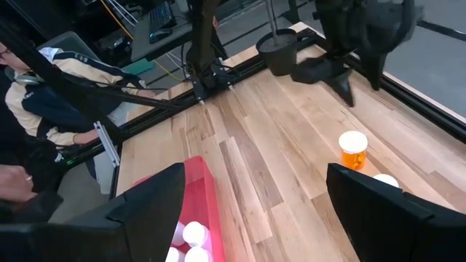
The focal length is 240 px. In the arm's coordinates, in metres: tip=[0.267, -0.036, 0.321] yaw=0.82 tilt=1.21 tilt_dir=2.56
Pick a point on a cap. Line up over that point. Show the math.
Cap: at (353, 142)
Spot straight below the gripper: below the image
Offset right in the image ≈ 0.094 m
Offset up in the image ≈ 0.216 m
Image right, in the arm's axes = (cos(yaw), sin(yaw)) = (cos(0.82), sin(0.82)) = (0.682, 0.731)
Image up, in the arm's axes = (-sin(yaw), cos(yaw)) = (-0.731, 0.682)
Move = offset right · image right + offset up · image up = 0.094 · (0.682, 0.731) + 0.216 · (-0.731, 0.682) = (-0.094, 0.216) m
New position = tip + move = (0.267, -0.036) + (-0.094, 0.216) = (0.173, 0.180) m
Length of the move = √((-0.094)² + 0.216²) = 0.236 m
Already lined up (within 0.02 m)? 0.236 ≥ 0.02, so no
